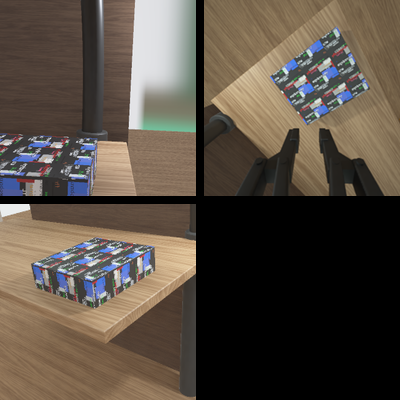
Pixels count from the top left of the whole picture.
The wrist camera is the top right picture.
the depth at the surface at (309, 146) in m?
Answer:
0.491 meters
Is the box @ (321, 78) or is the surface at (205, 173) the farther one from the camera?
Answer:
the surface at (205, 173)
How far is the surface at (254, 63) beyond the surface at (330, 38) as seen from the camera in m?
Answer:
0.790 meters
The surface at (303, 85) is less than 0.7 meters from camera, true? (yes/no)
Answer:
yes
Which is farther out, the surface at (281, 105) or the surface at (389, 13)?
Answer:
the surface at (389, 13)
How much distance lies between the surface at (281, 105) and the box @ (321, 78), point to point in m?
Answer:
0.200 meters
